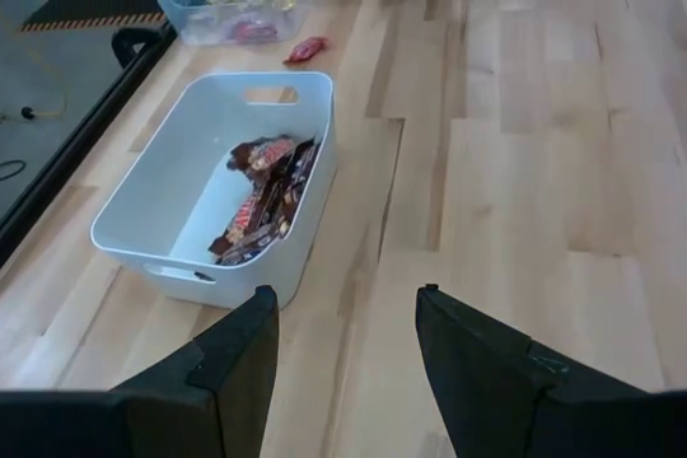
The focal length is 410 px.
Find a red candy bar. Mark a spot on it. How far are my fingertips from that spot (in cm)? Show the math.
Where the fingertips would meet: at (349, 305), depth ≈ 11.0 cm
Red candy bar: at (305, 50), depth ≈ 50.4 cm
Forward = object depth - fingertip depth = 50.4 - 11.0 = 39.4 cm
Right of the fingertips ≈ -1.7 cm
Down from the fingertips ≈ -24.3 cm
Straight-line distance = √(forward² + right² + down²) = √(39.4² + (-1.7)² + (-24.3)²) = 46.3 cm
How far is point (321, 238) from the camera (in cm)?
34.3
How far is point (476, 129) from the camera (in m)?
0.381
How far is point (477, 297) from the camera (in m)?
0.287
